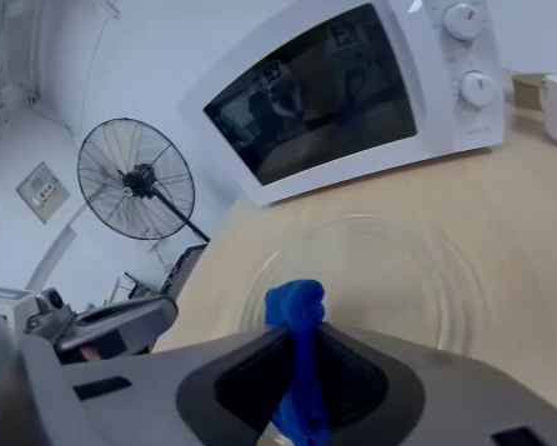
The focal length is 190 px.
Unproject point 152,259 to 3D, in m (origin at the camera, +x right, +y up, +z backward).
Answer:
(-1.639, -0.444, -2.263)

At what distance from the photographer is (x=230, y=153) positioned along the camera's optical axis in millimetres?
323

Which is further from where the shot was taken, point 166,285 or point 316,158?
point 166,285

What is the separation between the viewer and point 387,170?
266 millimetres

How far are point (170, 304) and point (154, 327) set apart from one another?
0.082 ft

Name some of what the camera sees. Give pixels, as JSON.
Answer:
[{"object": "glass plate", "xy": [452, 286]}]

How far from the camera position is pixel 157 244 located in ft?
7.535

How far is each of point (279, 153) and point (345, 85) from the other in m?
0.139

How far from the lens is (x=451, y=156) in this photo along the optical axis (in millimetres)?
204

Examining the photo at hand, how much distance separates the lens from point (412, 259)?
152mm

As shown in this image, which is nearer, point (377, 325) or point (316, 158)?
point (377, 325)

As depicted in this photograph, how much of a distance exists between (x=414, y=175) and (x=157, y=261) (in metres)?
2.793

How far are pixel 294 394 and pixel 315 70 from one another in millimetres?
304

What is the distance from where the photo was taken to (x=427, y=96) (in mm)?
148

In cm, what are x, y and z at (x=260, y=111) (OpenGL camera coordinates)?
(-2.9, 15.9, -25.5)

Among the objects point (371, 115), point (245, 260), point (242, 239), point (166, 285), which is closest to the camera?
point (371, 115)

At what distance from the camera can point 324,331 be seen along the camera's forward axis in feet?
0.293

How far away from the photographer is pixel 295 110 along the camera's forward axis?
0.238 m
